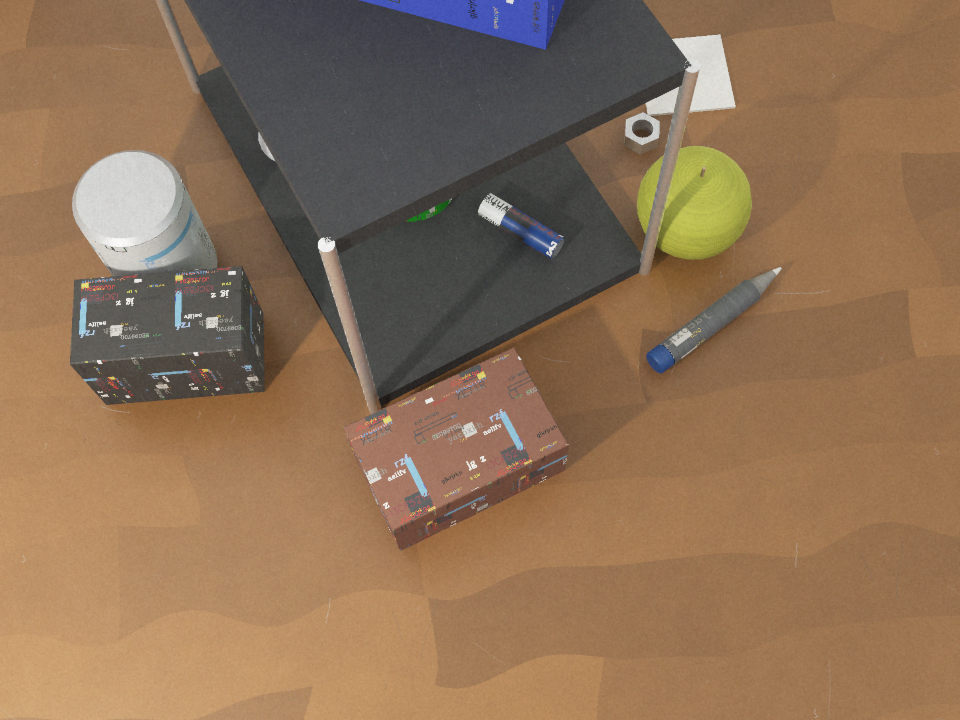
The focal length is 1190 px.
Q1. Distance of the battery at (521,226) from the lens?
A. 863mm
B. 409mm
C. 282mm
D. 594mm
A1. A. 863mm

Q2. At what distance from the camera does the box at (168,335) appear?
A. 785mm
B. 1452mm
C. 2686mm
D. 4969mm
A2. A. 785mm

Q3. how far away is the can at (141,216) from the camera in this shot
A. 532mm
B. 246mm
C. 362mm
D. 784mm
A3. D. 784mm

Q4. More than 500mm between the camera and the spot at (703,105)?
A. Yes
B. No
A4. A. Yes

